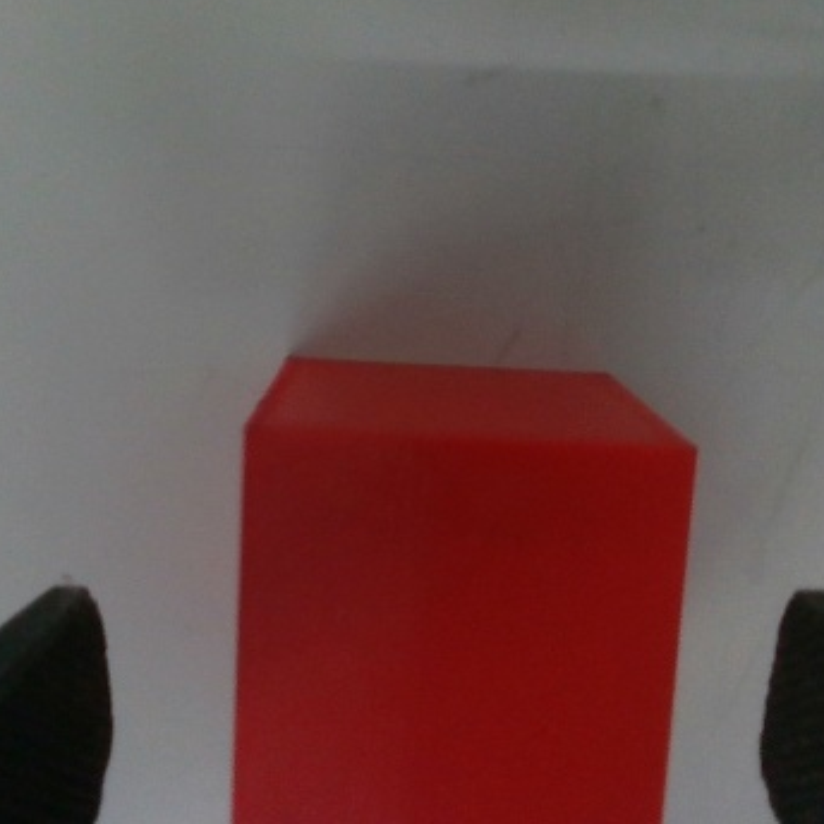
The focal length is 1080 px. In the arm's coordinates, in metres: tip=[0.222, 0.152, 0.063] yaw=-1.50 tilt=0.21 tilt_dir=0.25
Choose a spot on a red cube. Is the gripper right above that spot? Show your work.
Red cube: pixel (463, 597)
Going straight down, the gripper lands at: (436, 671)
Offset right in the picture ≈ 0.003 m
Offset up in the picture ≈ 0.009 m
Picture right, in the arm's axes = (cos(yaw), sin(yaw)) = (cos(-1.50), sin(-1.50)) = (0.071, -0.997)
Picture up, in the arm's axes = (-sin(yaw), cos(yaw)) = (0.997, 0.071)
Move = offset right * picture right + offset up * picture up = 0.003 * (0.071, -0.997) + 0.009 * (0.997, 0.071) = (0.009, -0.002) m
Goal = tip + move = (0.222, 0.152) + (0.009, -0.002) = (0.231, 0.150) m
Length of the move = sqrt(0.009^2 + (-0.002)^2) = 0.009 m
Lined up (within 0.02 m)? 0.009 < 0.02, so yes
